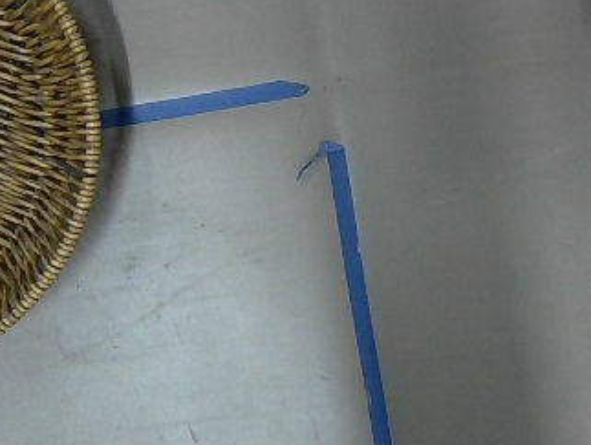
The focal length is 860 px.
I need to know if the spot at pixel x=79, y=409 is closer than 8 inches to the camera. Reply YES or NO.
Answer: NO.
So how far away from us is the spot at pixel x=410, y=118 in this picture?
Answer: From the lens, the spot at pixel x=410, y=118 is about 17.8 inches away.
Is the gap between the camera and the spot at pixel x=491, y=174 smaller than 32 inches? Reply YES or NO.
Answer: YES.
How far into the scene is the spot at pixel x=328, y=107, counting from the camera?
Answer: The depth of the spot at pixel x=328, y=107 is 17.8 inches.
